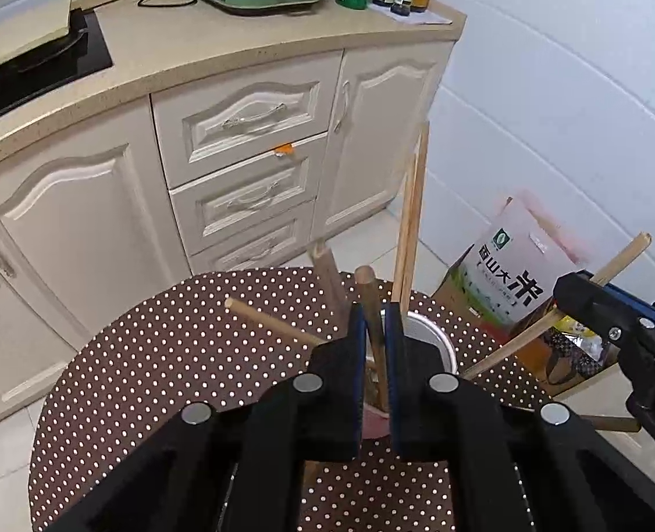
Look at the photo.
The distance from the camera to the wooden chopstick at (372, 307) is 4.8 inches.
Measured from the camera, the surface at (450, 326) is 14.5 inches away.
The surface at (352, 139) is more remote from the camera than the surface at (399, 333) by 31.4 inches.
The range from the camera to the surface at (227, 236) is 34.2 inches.
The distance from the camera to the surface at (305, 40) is 22.1 inches.
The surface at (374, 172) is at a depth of 43.7 inches.
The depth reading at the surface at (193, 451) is 2.4 inches.
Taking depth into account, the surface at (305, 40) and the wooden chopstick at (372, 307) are 24.0 inches apart.
